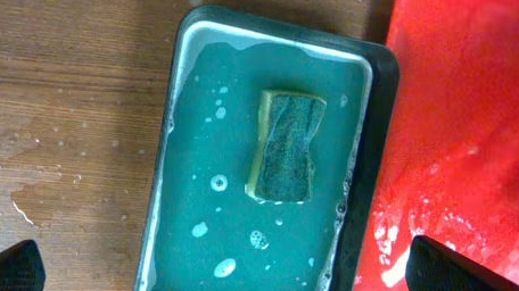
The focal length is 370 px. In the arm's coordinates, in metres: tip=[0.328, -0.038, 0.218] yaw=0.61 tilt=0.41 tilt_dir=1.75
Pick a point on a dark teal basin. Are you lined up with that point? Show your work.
Dark teal basin: at (376, 148)
Spot straight below the gripper: (180, 145)
Gap right in the picture ≈ 0.172 m
Gap up in the picture ≈ -0.003 m
Picture right, in the arm's axes = (cos(yaw), sin(yaw)) = (cos(0.61), sin(0.61)) = (0.820, 0.573)
Picture up, in the arm's axes = (-sin(yaw), cos(yaw)) = (-0.573, 0.820)
Move = gap right · picture right + gap up · picture up = 0.172 · (0.820, 0.573) + (-0.003) · (-0.573, 0.820) = (0.143, 0.096) m
New position = tip + move = (0.328, -0.038) + (0.143, 0.096) = (0.471, 0.058) m
Length of the move = √(0.143² + 0.096²) = 0.172 m
Lined up (within 0.02 m)? 0.172 ≥ 0.02, so no
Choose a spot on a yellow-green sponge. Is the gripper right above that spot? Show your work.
Yellow-green sponge: at (289, 146)
Spot straight below the gripper: (180, 145)
Gap right in the picture ≈ 0.091 m
Gap up in the picture ≈ 0.000 m
Picture right, in the arm's axes = (cos(yaw), sin(yaw)) = (cos(0.61), sin(0.61)) = (0.820, 0.573)
Picture up, in the arm's axes = (-sin(yaw), cos(yaw)) = (-0.573, 0.820)
Move = gap right · picture right + gap up · picture up = 0.091 · (0.820, 0.573) + 0.000 · (-0.573, 0.820) = (0.075, 0.052) m
New position = tip + move = (0.328, -0.038) + (0.075, 0.052) = (0.403, 0.014) m
Length of the move = √(0.075² + 0.052²) = 0.091 m
Lined up (within 0.02 m)? 0.091 ≥ 0.02, so no
